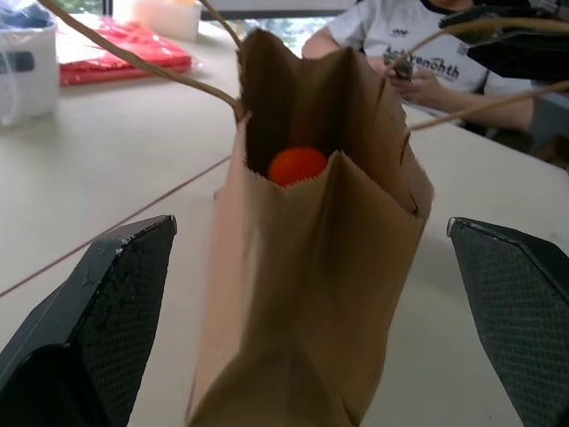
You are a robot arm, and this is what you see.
### From where this photo was taken, how far away is the surface at (358, 404), in meters? Digits only.
0.208

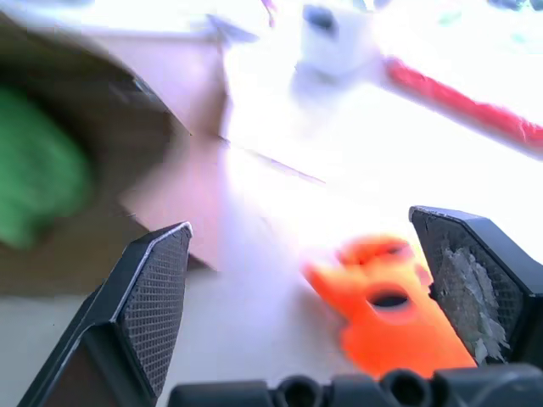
### From where this photo was taken, how far away is the surface at (282, 320), in meters? Digits only.
0.177

